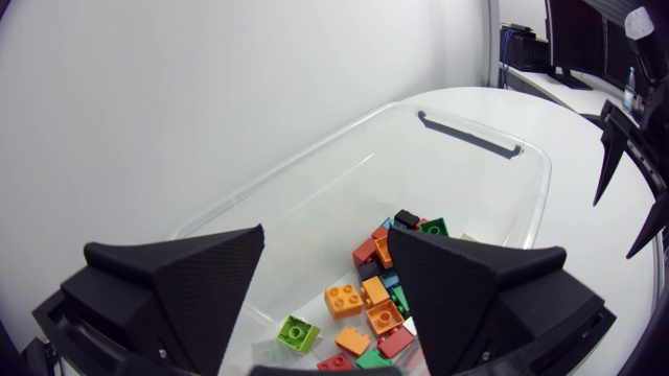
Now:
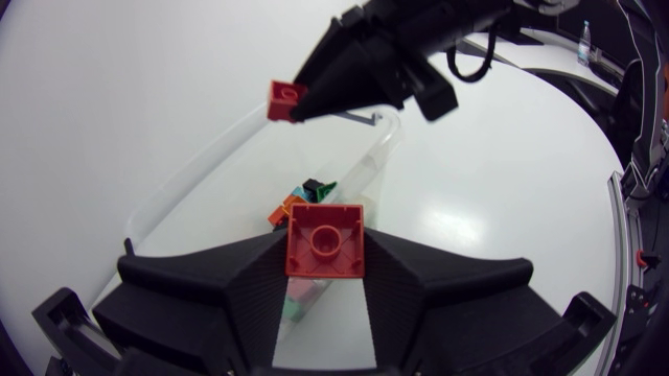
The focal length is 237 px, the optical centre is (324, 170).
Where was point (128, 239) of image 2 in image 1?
hidden
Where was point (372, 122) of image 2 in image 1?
[511, 155]
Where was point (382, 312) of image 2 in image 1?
on the gripper
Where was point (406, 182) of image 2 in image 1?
[497, 224]
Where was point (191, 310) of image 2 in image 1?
on the gripper
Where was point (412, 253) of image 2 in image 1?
on the gripper
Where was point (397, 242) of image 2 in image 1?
on the gripper
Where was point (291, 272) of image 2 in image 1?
on the gripper
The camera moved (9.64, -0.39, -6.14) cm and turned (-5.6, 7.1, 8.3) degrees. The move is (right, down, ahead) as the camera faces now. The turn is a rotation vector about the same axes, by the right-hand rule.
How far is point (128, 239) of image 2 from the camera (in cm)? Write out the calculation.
Match in image 1: hidden, so can't triangulate
Depth by eye: about 17.1 cm
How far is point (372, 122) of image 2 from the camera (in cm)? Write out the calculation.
Match in image 1: (511, 155)
Lens distortion: too large to triangulate
Depth by eye: about 25.0 cm
